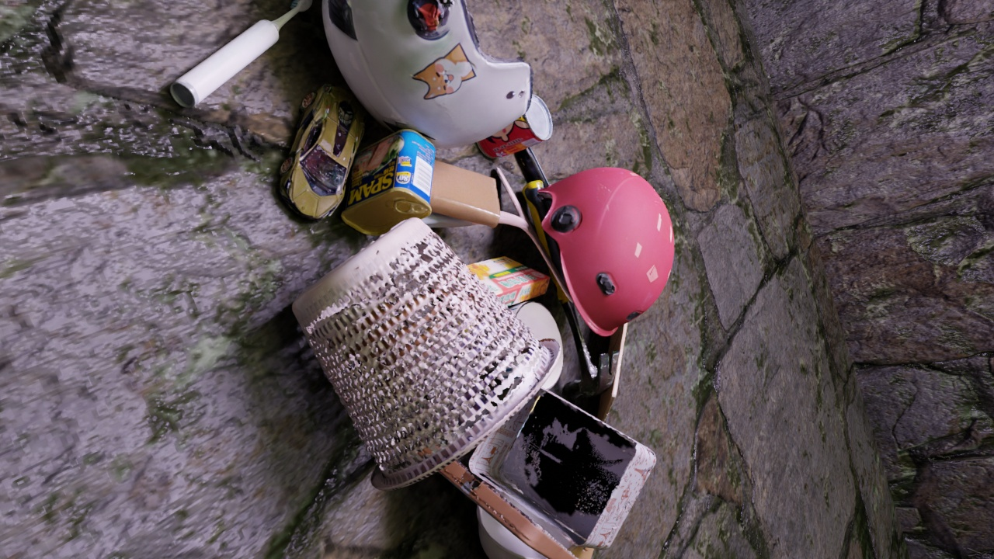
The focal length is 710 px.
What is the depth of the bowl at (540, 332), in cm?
93.1
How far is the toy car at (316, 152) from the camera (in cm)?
75.2
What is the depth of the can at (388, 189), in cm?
77.5
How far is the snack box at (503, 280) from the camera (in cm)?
90.7
